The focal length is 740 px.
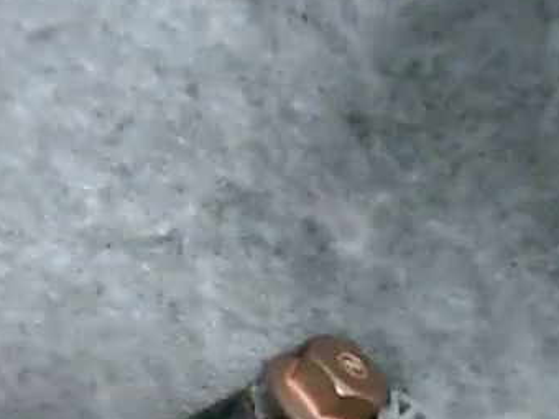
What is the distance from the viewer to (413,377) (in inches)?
4.86

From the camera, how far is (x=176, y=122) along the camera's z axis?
4.39 inches

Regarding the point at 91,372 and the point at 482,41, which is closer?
the point at 482,41

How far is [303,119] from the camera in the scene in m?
0.110

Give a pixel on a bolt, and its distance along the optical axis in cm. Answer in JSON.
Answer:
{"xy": [324, 390], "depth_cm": 11.1}

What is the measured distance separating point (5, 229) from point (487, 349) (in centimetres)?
8.1

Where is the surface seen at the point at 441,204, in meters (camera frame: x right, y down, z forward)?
(0.025, -0.001, 0.113)

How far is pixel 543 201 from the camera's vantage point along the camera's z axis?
112mm

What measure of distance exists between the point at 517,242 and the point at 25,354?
0.084 meters

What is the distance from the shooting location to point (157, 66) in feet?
0.358

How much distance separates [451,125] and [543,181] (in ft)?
0.054

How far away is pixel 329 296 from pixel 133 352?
1.38 inches

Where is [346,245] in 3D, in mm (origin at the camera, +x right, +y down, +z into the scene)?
(10, 6, 116)

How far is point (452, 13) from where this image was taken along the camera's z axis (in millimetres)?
104

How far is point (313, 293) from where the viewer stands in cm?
11.9

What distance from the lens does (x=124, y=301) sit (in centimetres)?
12.2
